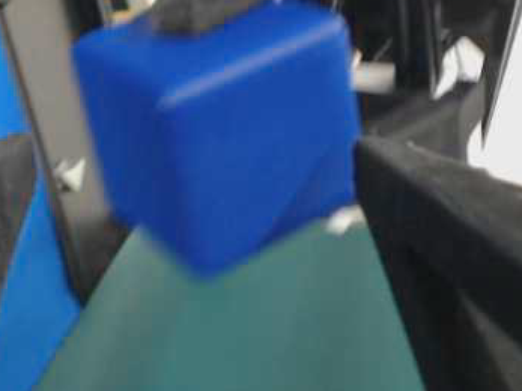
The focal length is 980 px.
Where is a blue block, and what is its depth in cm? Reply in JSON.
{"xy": [226, 127], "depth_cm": 16.6}
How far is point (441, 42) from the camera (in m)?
0.274
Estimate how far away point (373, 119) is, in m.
0.250
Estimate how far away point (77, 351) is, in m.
0.702
